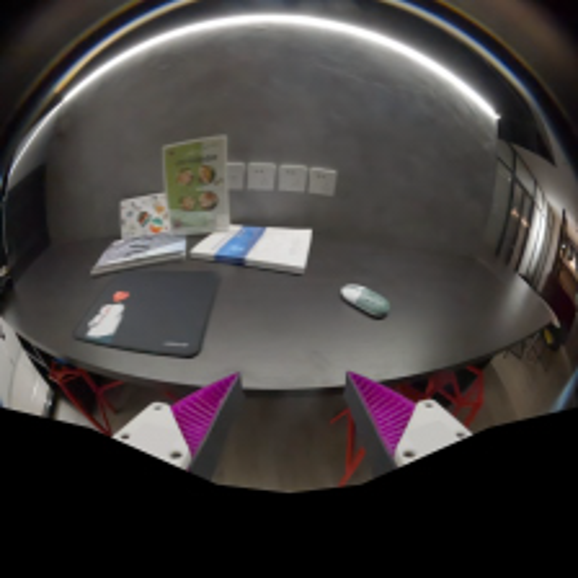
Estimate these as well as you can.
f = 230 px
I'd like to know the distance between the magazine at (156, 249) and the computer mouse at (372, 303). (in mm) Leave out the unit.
593
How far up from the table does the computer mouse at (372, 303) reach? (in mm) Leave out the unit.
26
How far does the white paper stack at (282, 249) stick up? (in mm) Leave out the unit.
34
